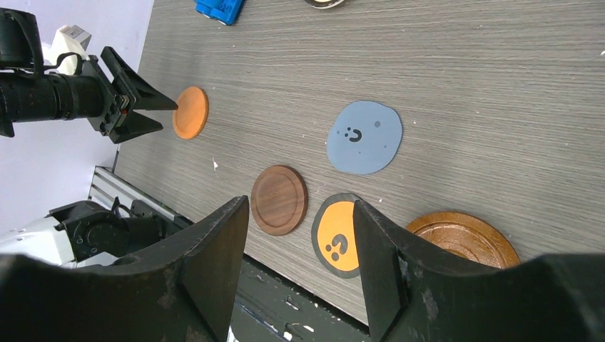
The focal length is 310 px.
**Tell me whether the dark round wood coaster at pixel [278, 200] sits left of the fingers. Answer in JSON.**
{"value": true}

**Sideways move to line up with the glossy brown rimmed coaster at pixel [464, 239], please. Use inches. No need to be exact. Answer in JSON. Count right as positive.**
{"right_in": 6}

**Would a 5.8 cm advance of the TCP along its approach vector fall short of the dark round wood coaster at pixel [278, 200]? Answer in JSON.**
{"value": true}

